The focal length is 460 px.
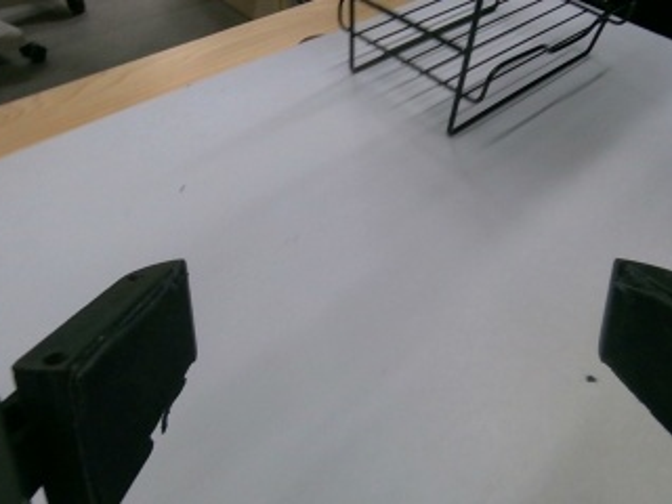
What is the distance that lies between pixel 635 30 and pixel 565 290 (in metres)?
0.35

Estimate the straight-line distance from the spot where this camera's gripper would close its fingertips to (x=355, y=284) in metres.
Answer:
0.13

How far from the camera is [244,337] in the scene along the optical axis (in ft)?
0.74

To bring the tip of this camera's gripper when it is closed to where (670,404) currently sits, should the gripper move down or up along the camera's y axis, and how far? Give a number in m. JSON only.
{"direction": "down", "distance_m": 0.018}

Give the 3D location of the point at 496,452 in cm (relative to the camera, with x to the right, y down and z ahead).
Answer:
(6.9, 8.6, 19.3)

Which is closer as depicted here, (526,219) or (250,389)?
(250,389)

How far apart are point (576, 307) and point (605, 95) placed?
0.22 metres

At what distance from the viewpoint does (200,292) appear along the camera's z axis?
0.792ft

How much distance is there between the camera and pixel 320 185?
293 millimetres

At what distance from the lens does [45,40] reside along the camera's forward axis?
1552 millimetres

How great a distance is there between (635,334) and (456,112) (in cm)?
27.0

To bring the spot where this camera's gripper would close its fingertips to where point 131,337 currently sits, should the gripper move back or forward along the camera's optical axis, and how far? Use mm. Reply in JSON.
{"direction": "back", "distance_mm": 43}

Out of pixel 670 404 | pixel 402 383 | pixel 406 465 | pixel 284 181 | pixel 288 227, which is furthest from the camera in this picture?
pixel 284 181

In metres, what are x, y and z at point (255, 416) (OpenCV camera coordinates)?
(-0.036, 0.073, 0.201)

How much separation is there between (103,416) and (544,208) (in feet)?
0.92

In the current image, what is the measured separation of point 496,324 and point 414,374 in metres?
0.05

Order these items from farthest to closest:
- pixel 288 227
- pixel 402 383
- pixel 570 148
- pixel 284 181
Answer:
pixel 570 148 > pixel 284 181 > pixel 288 227 > pixel 402 383

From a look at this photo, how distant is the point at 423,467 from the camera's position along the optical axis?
18.9 centimetres

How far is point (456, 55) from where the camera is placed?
0.39m

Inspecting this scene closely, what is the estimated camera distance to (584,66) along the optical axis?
0.39m

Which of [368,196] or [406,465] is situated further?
[368,196]

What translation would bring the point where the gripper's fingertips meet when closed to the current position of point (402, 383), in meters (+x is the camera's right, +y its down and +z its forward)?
(0.019, 0.054, 0.099)

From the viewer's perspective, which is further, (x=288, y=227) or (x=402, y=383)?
(x=288, y=227)

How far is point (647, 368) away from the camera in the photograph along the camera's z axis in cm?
7.8

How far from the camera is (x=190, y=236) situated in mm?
265

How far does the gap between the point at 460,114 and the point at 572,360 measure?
7.97 inches

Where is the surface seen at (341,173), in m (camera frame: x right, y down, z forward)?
(0.004, -0.052, 0.301)
